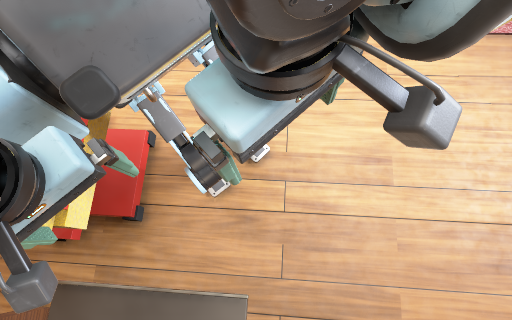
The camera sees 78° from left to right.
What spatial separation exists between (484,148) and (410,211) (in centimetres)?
42.4

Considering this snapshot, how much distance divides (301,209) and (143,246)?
2.190 feet

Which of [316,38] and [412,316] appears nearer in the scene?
[316,38]

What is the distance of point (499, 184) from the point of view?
4.213ft

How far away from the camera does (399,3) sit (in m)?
0.14

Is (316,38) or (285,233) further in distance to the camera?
(285,233)

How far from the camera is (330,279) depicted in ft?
4.02

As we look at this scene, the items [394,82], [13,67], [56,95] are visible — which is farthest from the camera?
[56,95]

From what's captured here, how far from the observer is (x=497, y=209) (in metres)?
1.26

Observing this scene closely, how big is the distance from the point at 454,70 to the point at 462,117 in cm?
23.2

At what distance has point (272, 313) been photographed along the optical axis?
3.954ft

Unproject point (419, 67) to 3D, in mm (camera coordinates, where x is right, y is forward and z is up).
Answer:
(749, 1460, 424)

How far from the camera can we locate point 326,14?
0.11m

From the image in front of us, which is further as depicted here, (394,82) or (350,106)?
(350,106)

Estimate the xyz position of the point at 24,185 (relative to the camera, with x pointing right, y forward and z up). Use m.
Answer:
(-0.165, 0.227, -0.018)

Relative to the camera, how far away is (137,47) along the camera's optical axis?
0.31 metres

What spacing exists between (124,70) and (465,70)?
1.59 meters

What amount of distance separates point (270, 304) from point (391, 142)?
0.83 m

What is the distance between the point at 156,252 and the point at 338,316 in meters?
0.75

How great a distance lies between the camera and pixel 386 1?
133mm

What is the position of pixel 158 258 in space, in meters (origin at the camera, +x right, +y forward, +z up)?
(-0.396, 1.293, -0.400)

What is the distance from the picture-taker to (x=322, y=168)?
4.443ft

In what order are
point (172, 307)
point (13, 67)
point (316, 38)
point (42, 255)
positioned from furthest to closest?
point (42, 255), point (172, 307), point (13, 67), point (316, 38)
